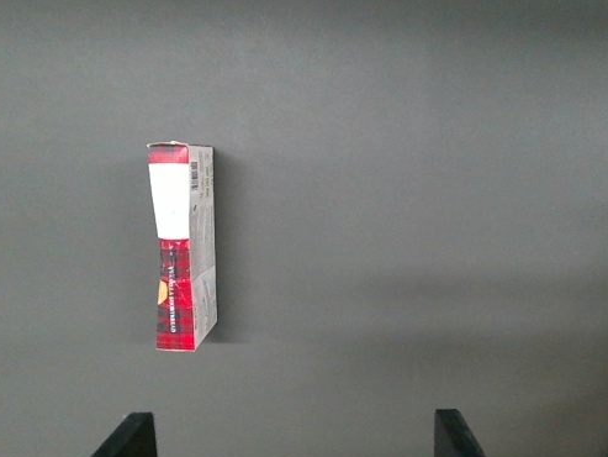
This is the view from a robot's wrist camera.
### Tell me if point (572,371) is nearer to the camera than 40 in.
yes

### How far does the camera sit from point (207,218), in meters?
Estimated at 0.516 m.

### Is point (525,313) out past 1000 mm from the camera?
no

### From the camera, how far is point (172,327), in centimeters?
The depth is 49.2 cm.

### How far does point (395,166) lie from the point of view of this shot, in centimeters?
It's roughly 53.3 cm from the lens.

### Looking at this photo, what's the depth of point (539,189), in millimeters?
It's roughly 528 mm from the lens.

